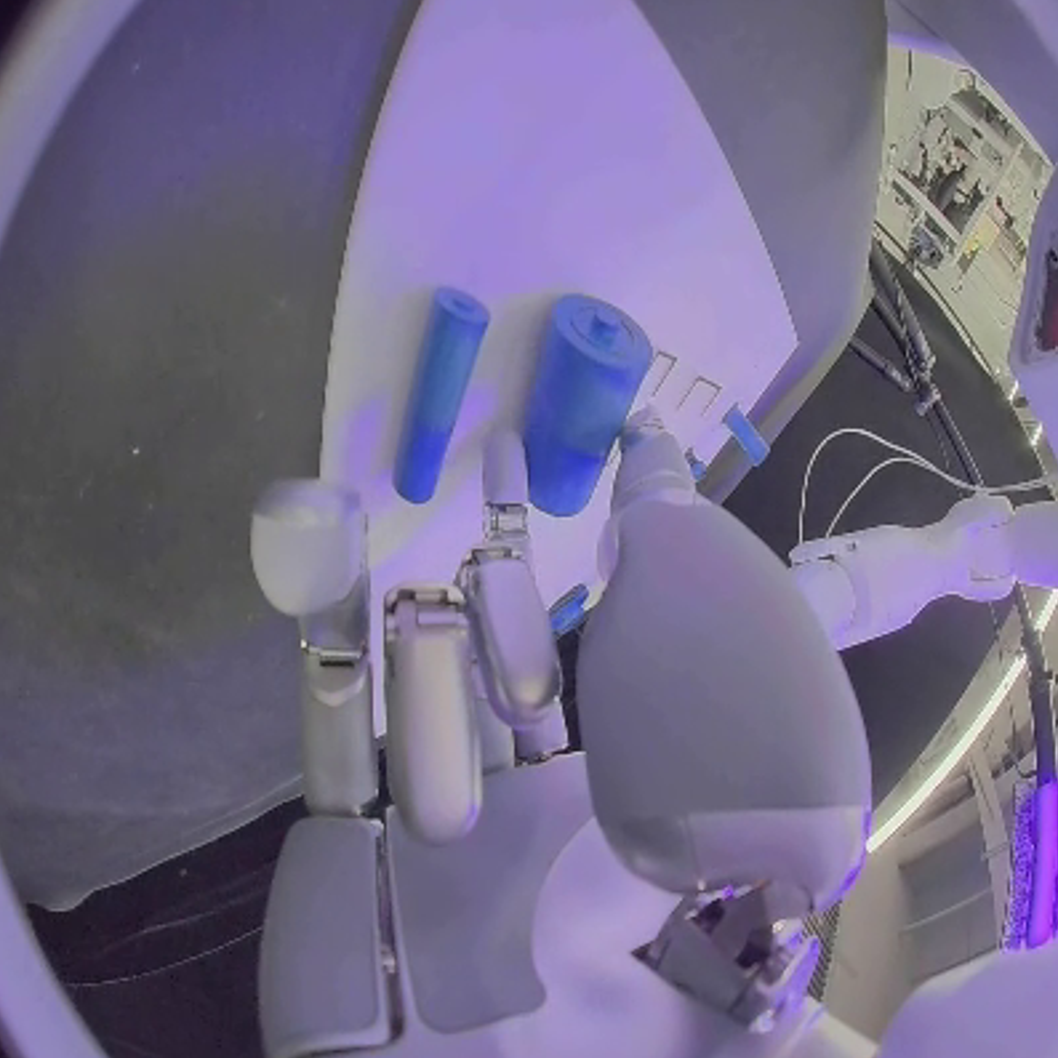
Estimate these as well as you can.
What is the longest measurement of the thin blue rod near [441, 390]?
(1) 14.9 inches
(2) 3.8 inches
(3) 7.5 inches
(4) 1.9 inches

(4)

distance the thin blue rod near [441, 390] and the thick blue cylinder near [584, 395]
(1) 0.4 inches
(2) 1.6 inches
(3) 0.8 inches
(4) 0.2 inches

(2)

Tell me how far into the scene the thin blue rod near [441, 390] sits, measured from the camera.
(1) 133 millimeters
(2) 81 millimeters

(2)

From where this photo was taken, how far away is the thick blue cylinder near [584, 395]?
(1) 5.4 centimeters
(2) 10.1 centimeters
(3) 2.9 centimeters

(2)

